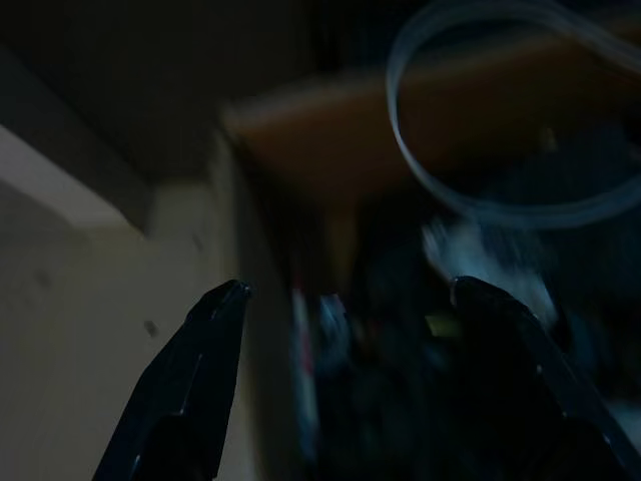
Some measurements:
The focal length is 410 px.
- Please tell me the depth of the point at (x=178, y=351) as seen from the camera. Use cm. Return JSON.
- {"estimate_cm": 7.7}
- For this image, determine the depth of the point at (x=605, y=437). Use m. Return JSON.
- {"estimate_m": 0.061}
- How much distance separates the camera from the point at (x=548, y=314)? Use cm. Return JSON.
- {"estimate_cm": 23.4}
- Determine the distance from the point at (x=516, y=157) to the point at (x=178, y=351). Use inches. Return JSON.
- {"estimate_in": 12.2}
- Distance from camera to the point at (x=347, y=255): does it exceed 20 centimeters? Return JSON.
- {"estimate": true}
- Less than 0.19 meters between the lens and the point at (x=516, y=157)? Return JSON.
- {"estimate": false}
